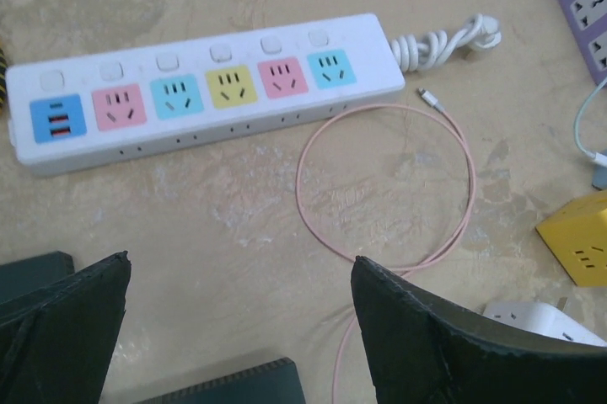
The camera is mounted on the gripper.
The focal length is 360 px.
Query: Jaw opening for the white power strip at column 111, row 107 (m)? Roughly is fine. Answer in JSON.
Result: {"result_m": 0.08}
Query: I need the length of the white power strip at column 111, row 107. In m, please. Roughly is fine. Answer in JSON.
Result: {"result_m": 0.30}
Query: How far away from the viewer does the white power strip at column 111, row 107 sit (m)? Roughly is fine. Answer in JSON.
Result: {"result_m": 0.26}
